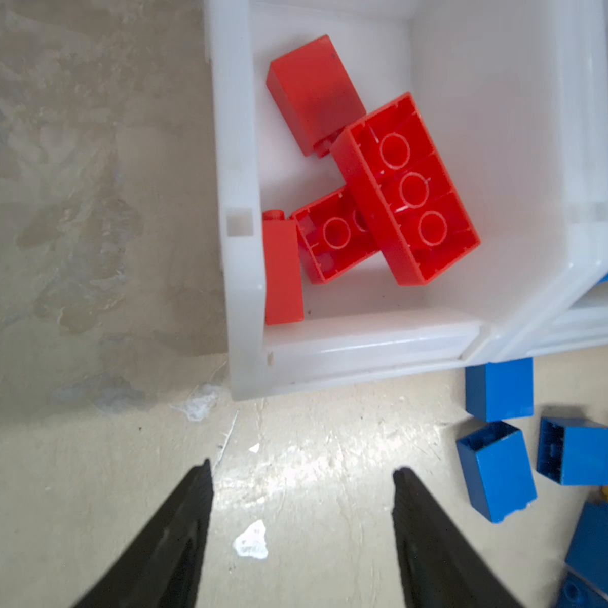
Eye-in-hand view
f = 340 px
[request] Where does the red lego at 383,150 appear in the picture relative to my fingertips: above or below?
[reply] above
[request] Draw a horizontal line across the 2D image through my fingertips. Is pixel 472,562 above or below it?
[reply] below
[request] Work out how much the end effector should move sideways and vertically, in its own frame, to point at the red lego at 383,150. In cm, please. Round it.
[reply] 3 to the right, then 8 up
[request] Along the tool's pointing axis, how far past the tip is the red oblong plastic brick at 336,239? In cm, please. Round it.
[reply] 9
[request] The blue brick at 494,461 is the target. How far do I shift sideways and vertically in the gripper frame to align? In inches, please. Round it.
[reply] 4 to the right, then 3 down
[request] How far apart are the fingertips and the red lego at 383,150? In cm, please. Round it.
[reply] 12
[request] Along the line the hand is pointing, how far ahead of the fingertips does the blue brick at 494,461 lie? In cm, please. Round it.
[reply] 6
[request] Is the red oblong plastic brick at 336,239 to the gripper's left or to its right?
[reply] right
